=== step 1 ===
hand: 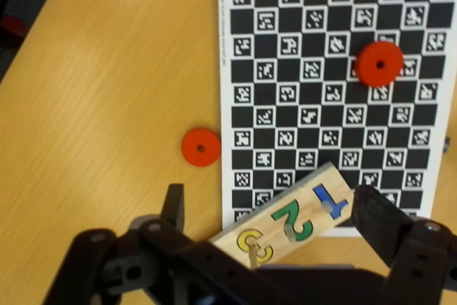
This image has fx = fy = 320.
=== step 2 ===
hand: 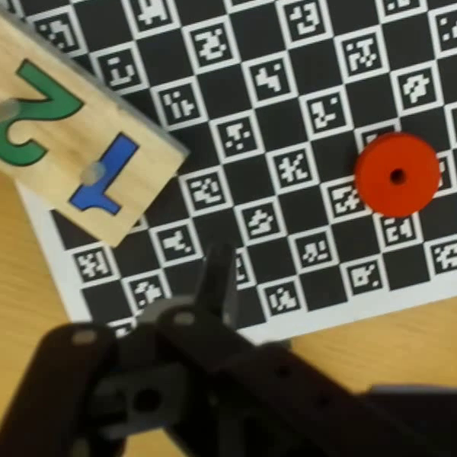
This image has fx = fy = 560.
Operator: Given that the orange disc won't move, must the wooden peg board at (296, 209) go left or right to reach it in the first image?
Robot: left
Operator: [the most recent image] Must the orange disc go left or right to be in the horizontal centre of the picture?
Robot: left
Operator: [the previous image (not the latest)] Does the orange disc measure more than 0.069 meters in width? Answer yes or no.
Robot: no
